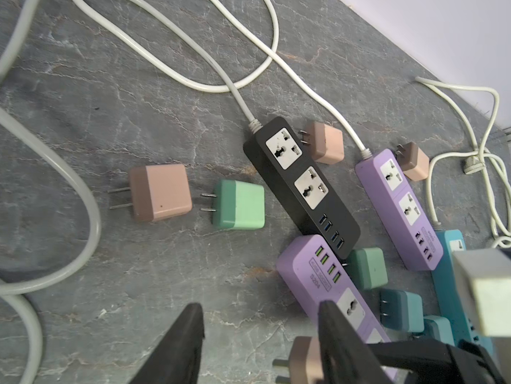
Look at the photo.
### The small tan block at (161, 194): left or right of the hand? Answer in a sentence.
Measured against the claw, the small tan block at (161, 194) lies left.

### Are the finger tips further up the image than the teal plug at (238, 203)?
No.

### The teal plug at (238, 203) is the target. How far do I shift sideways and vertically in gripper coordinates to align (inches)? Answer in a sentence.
Move the gripper 0.6 inches to the left and 1.4 inches down.

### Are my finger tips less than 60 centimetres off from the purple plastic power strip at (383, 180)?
yes

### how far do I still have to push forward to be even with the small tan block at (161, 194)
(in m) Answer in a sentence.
The approach-axis offset between the TCP and the small tan block at (161, 194) is 0.113 metres.

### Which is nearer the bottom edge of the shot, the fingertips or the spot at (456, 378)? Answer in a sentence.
The spot at (456, 378) is nearer the bottom of the shot than the fingertips.

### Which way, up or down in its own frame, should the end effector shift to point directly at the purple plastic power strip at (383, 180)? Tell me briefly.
It's down in the gripper's frame.

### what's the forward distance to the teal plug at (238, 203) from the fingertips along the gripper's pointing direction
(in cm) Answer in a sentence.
Only counting the approach direction, the teal plug at (238, 203) is forward of the fingertip plane by 13.3 centimetres.

